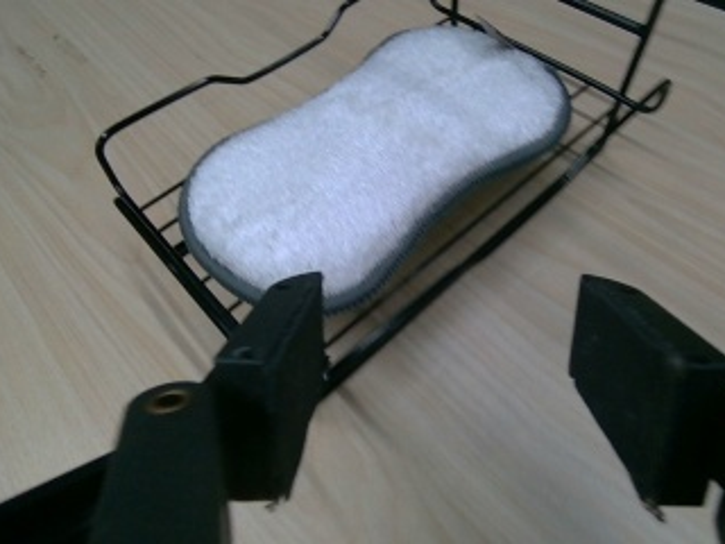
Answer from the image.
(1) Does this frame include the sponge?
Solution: Yes.
